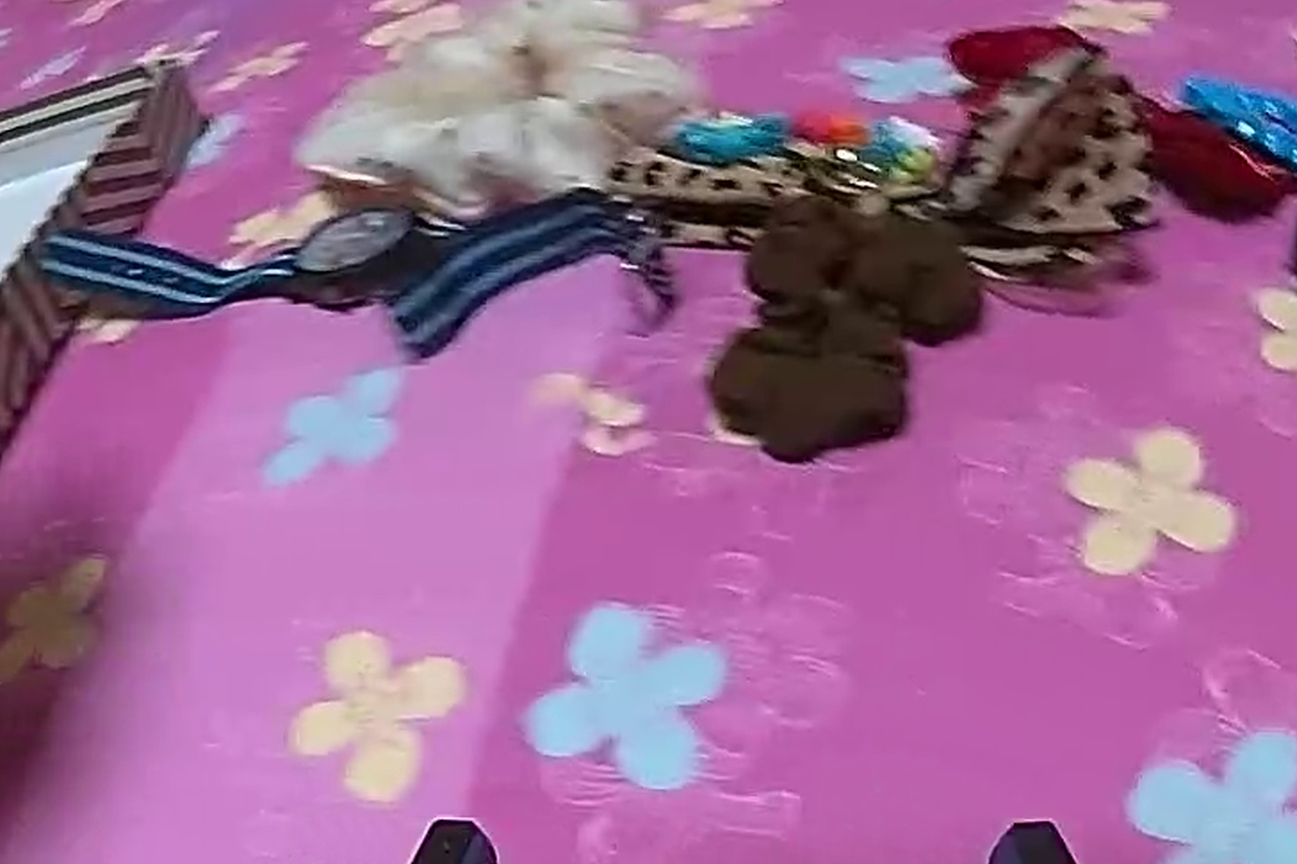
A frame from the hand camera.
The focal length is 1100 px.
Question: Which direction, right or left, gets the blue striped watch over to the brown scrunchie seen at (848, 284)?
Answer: right

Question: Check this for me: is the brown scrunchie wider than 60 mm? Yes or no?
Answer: no

